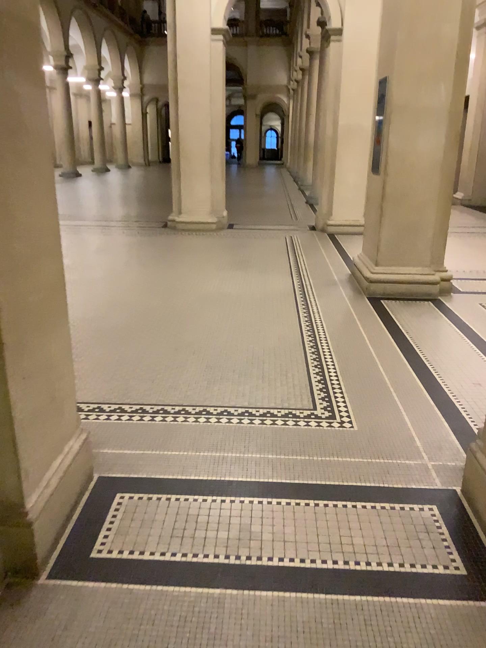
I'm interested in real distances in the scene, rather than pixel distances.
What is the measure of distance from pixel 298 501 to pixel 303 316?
2497 mm

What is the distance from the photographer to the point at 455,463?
8.43ft

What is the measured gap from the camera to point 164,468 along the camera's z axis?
2.53 metres

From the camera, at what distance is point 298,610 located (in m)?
1.77

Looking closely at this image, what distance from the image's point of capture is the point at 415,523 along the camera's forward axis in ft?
7.13

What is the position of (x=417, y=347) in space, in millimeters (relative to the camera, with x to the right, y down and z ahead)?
(1328, 226, 4062)

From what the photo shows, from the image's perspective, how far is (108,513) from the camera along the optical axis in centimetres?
221

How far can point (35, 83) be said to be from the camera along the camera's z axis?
180 cm

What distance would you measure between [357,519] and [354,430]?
74cm

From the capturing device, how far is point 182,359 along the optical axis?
3.79m

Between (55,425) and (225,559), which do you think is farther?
(55,425)

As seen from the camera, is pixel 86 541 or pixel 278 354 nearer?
pixel 86 541

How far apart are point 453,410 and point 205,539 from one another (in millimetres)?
1723

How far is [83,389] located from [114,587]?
163 cm

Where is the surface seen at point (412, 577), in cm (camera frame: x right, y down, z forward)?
(60, 92, 190)

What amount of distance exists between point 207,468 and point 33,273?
1.23 meters

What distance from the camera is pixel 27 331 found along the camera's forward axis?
183 cm

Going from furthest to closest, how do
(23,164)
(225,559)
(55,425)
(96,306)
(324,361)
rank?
(96,306) > (324,361) > (55,425) > (225,559) > (23,164)

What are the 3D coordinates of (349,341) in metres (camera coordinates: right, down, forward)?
(0.82, 0.19, 4.12)

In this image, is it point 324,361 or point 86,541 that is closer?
point 86,541

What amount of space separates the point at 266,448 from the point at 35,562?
3.94 ft

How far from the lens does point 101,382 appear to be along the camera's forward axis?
342 centimetres

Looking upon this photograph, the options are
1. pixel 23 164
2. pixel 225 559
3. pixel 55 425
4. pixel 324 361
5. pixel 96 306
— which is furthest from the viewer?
pixel 96 306
